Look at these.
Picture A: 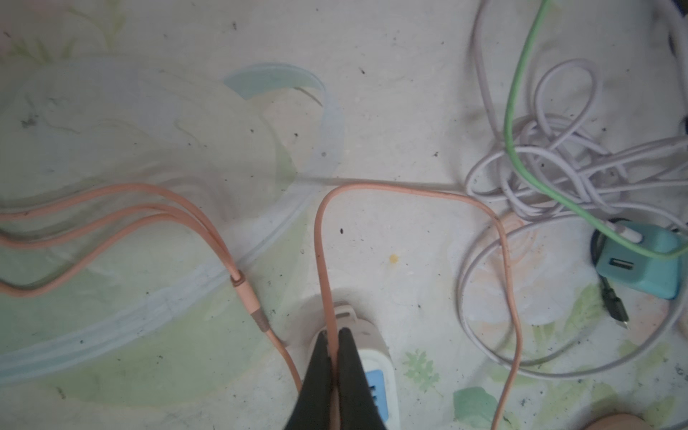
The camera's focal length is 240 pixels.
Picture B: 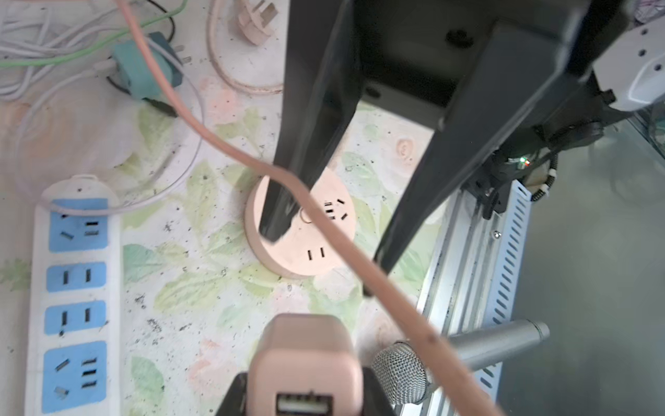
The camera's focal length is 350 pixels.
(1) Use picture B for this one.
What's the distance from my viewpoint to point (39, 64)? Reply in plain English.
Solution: The depth is 0.252 m.
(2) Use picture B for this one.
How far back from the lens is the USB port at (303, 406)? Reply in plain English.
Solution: About 0.077 m.
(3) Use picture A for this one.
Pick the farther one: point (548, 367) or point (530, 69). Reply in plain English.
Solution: The more distant is point (548, 367).
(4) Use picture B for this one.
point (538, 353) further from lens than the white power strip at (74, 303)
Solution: yes
